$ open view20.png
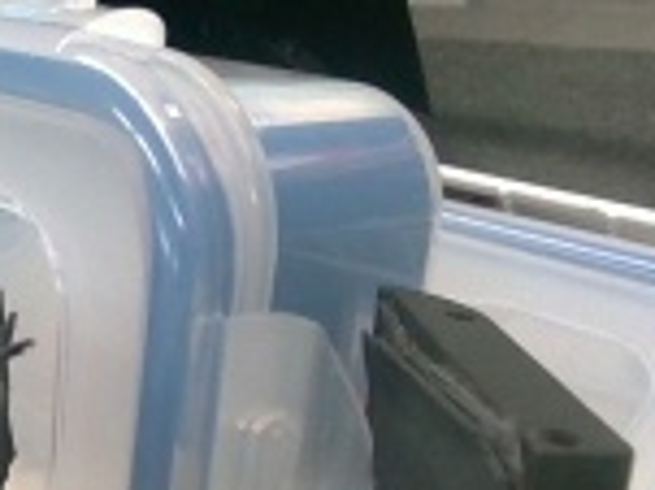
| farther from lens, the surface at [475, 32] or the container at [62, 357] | The surface at [475, 32]. |
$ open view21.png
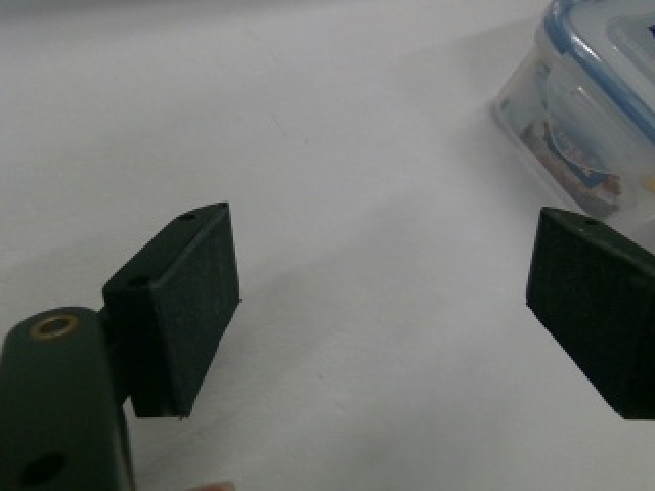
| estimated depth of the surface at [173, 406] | 3.0 in. |
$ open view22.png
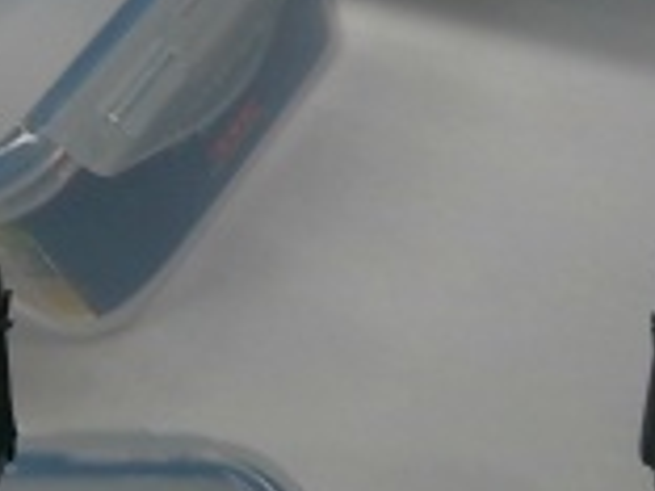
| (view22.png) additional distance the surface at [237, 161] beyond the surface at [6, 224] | 2.2 in. |
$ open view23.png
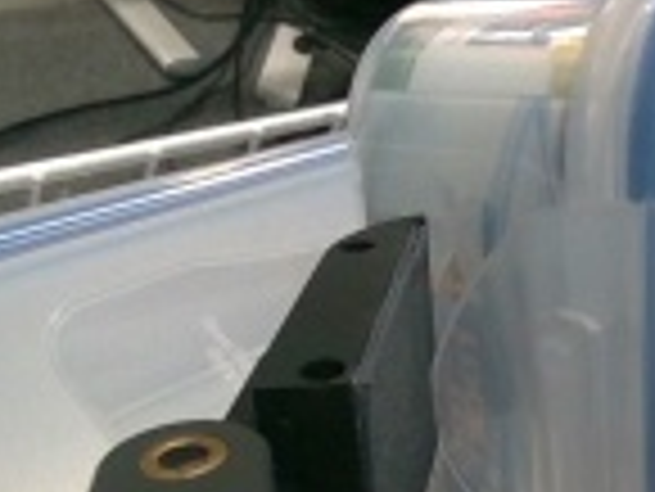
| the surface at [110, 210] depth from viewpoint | 7.0 in. |
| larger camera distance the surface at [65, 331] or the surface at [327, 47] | The surface at [327, 47]. |
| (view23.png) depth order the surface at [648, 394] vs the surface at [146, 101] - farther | The surface at [146, 101]. |
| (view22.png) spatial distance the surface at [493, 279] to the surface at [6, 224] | 4.1 in. |
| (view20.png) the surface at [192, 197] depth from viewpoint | 3.1 in. |
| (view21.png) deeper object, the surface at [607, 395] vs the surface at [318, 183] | The surface at [318, 183]. |
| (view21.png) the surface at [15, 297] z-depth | 4.4 in. |
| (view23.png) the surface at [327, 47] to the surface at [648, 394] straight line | 68.8 in. |
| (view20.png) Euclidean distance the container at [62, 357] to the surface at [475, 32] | 74.7 in. |
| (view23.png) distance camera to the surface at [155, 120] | 66.4 in. |
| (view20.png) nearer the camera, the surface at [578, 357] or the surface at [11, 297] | The surface at [11, 297]. |
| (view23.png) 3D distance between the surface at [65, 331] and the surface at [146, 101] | 62.6 in. |
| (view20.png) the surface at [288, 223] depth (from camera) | 3.5 in. |
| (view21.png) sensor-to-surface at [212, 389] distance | 4.5 in. |
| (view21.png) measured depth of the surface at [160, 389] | 3.0 in. |
